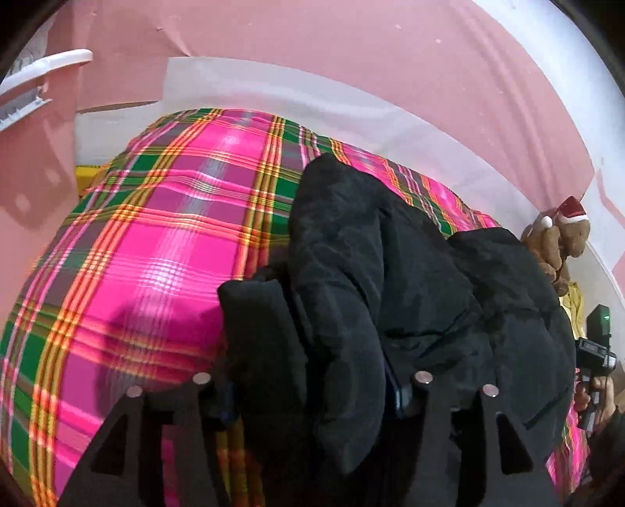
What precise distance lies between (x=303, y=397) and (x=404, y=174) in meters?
0.594

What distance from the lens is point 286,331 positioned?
0.286ft

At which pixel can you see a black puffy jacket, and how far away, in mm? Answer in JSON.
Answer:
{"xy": [390, 273], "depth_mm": 144}

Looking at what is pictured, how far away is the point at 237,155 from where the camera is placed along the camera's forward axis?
303 millimetres

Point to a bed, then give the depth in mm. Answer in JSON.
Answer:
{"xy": [156, 242], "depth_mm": 174}

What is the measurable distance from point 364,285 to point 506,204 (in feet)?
3.077

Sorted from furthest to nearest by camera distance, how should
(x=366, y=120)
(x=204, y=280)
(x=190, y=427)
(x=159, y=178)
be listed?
1. (x=366, y=120)
2. (x=159, y=178)
3. (x=204, y=280)
4. (x=190, y=427)

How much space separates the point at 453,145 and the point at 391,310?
2.121ft

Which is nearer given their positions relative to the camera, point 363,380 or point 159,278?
point 363,380

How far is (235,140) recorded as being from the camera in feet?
1.095

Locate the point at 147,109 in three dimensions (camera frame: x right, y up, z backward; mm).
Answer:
(-420, 412, -414)

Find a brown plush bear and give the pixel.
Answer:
(563,238)

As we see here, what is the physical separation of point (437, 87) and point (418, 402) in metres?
0.673

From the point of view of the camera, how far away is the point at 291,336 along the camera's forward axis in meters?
0.087

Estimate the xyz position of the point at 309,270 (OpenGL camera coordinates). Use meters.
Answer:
(0.000, -0.001, -0.097)

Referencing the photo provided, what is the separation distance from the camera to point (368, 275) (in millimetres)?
109

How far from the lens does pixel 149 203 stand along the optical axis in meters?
0.200

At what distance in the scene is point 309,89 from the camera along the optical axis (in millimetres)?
441

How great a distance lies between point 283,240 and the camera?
23.6 cm

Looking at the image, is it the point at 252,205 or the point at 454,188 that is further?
the point at 454,188
